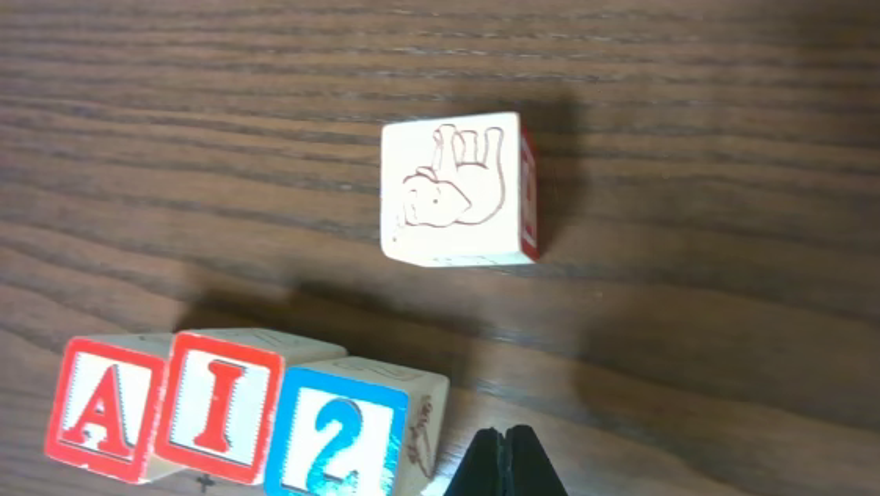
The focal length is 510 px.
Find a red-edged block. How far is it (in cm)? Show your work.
Pixel: (110, 390)
Endpoints: (107, 337), (113, 478)
Span in pixels = sqrt((113 - 107)^2 + (478 - 337)^2) = 141 px
Actual span ≈ 3.3 cm
Depth = focal length * actual span / span in pixels = 510 * 3.3 / 141 = 11.9 cm
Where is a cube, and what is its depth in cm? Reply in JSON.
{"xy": [458, 164], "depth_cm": 10.7}
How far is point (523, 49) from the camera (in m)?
0.137
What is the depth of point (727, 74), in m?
0.126
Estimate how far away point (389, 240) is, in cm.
10.9
